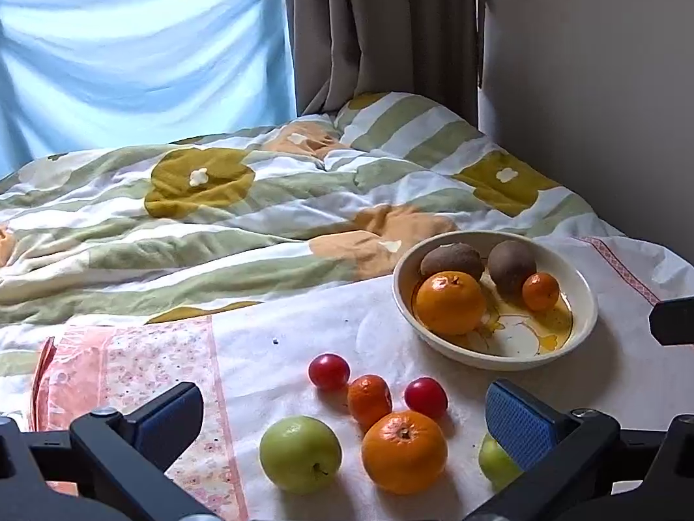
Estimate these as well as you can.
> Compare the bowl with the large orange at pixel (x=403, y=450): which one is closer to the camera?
large orange
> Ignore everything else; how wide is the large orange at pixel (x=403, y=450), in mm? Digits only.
57
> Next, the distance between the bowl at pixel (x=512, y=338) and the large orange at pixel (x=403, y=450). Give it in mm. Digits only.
182
